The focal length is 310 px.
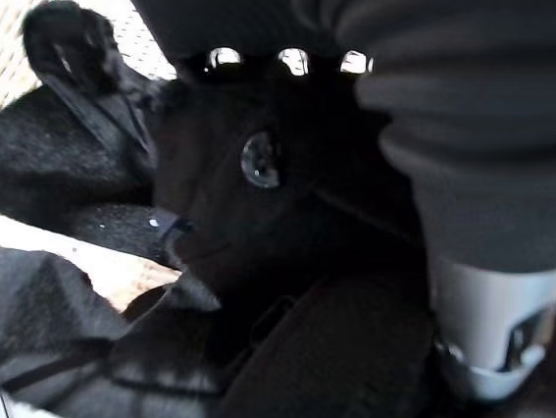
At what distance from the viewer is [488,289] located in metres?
0.064

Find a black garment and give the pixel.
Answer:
[200,277]

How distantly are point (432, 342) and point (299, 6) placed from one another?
85mm

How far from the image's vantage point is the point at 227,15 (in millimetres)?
75

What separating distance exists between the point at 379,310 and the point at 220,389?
53 millimetres

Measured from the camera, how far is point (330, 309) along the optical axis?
0.084 m

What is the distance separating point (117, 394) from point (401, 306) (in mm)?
96

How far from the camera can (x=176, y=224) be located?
0.107 m

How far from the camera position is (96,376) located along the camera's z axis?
10.1 centimetres

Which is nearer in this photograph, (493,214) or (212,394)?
(493,214)

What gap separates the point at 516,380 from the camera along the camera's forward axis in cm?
7.2

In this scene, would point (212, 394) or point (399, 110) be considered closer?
point (399, 110)

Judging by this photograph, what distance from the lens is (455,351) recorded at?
0.249 feet

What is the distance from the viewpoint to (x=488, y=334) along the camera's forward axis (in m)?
0.068

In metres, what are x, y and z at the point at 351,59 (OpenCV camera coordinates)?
(0.023, -0.047, 0.102)

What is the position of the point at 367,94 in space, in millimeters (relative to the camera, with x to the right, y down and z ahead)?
(19, -24, 68)
